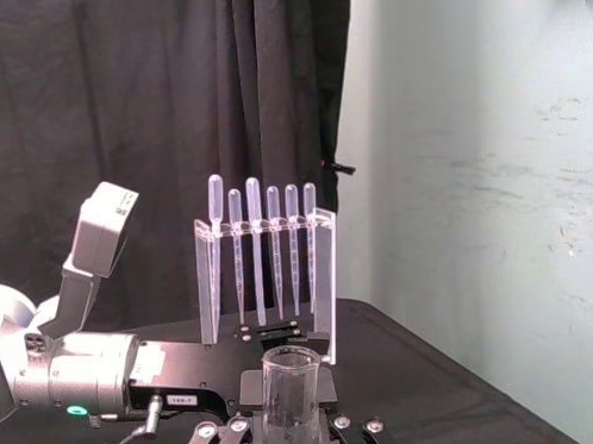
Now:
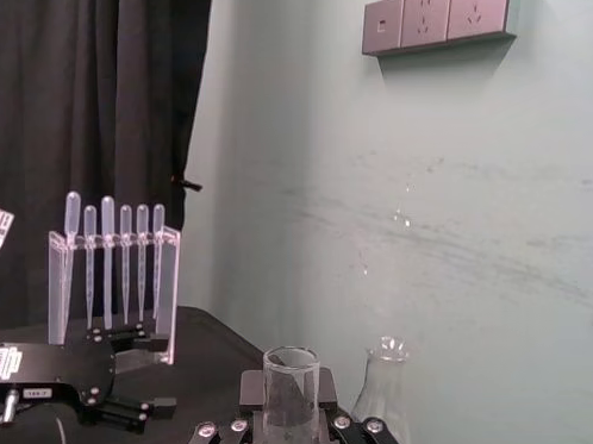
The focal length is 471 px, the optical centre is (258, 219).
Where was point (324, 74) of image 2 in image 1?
[496, 15]
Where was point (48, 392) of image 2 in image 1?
[193, 399]
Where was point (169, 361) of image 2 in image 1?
[331, 362]
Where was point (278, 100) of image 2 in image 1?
[437, 59]
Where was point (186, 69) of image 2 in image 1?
[329, 43]
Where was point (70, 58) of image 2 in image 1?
[212, 50]
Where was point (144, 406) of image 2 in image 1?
hidden
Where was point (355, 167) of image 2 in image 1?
[548, 122]
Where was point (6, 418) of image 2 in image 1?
[149, 428]
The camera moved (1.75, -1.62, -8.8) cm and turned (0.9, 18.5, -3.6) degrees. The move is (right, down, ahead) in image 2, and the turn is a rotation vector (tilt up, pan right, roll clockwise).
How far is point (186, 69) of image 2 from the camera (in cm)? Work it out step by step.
Same point in image 1: (329, 43)
Lens distortion: small
Without the rotation = (329, 43) rotated by (-0.9, -18.5, 3.6) degrees = (186, 51)
Disparity in y = 51 - 69 = -18 px
Pixels from centre = 51 - 219 = -168 px
Depth = (focal length * move down - pixels from centre * move ahead) / disparity = (471 * (-1.62) - (-168) * (-8.8)) / (-18) = (-763.02 - 1478.4) / (-18) = -2241.42 / (-18) = 124.5 cm
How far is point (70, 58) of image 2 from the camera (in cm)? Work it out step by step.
Same point in image 1: (212, 50)
Lens distortion: small
Without the rotation = (212, 50) rotated by (-0.9, -18.5, 3.6) degrees = (60, 37)
Disparity in y = 37 - 58 = -21 px
Pixels from centre = 37 - 219 = -182 px
Depth = (focal length * move down - pixels from centre * move ahead) / disparity = (471 * (-1.62) - (-182) * (-8.8)) / (-21) = (-763.02 - 1601.6) / (-21) = -2364.62 / (-21) = 112.6 cm
